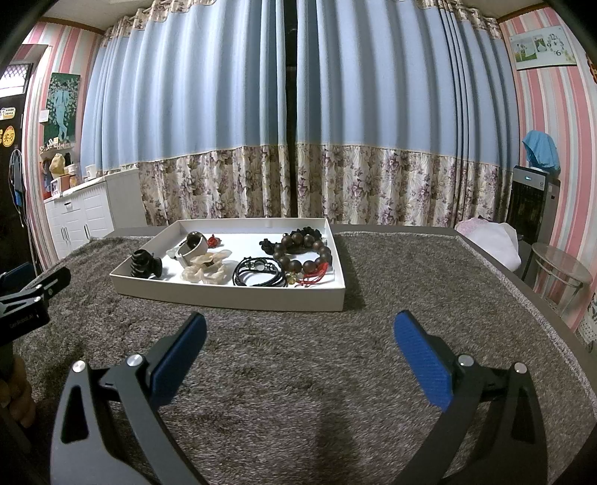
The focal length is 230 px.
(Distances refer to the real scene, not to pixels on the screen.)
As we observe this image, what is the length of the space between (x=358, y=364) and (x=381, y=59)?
5.771 ft

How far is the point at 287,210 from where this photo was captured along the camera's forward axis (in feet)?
5.092

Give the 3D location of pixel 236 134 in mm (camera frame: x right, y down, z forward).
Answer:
(-421, -747, 1380)

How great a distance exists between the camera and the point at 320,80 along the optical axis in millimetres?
1230

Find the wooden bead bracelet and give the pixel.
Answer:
[306, 252]

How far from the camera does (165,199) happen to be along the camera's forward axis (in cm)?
154.7

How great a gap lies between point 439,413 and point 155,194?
1949 millimetres

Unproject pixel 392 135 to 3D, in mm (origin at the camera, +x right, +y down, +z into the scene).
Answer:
(632, -743, 1344)

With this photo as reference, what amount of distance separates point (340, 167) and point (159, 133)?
136.7 centimetres

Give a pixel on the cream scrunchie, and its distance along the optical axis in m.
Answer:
[207,270], 0.315 m

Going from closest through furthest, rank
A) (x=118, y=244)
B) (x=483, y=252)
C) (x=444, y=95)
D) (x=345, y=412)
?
(x=345, y=412) < (x=483, y=252) < (x=118, y=244) < (x=444, y=95)

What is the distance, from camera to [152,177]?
1.490 m

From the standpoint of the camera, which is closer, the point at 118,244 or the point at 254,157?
the point at 118,244

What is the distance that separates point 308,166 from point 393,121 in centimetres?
67.8

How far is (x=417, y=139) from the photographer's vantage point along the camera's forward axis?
4.379 ft

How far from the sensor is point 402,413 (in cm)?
12.8

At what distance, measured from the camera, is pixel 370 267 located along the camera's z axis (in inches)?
13.58

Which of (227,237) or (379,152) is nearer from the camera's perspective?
(227,237)

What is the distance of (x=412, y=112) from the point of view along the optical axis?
1.266 meters

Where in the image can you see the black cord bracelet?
(258,274)
